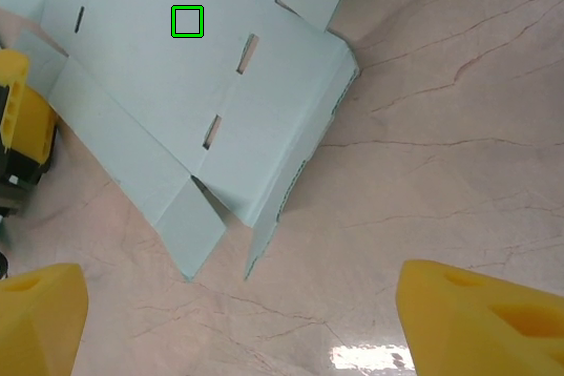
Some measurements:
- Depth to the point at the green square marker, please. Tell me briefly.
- Around 22.6 cm.
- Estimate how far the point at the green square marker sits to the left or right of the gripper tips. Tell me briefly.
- Estimate: 2.8 cm left.
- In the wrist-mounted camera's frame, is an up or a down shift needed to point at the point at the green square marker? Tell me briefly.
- Should be up.
